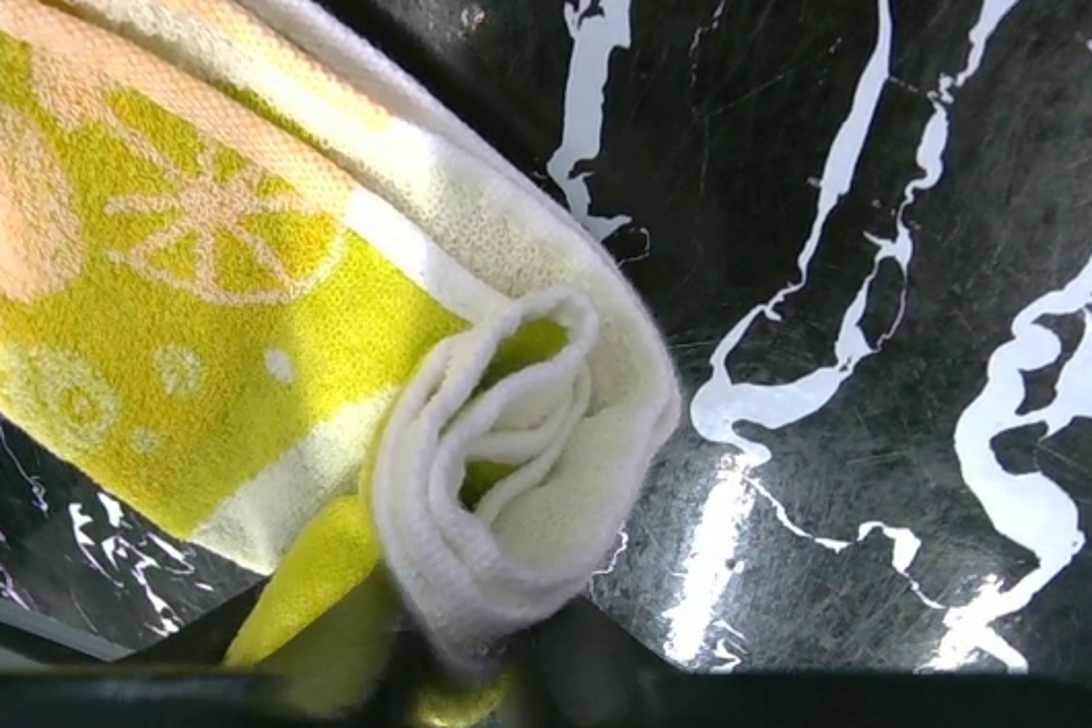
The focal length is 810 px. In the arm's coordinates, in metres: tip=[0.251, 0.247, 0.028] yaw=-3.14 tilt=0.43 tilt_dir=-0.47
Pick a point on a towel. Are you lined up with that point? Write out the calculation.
Towel: pixel (186, 232)
Where the gripper would land: (506, 462)
Offset right in the image ≈ -0.051 m
Offset up in the image ≈ 0.050 m
Image right, in the arm's axes = (cos(yaw), sin(yaw)) = (cos(-3.14), sin(-3.14)) = (-1.000, -0.002)
Image up, in the arm's axes = (-sin(yaw), cos(yaw)) = (0.002, -1.000)
Move = offset right × image right + offset up × image up = -0.051 × (-1.000, -0.002) + 0.050 × (0.002, -1.000) = (0.051, -0.050) m
New position = tip + move = (0.251, 0.247) + (0.051, -0.050) = (0.302, 0.197) m
Length of the move = √(0.051² + (-0.050)²) = 0.071 m
Lined up (within 0.02 m)? 0.071 ≥ 0.02, so no
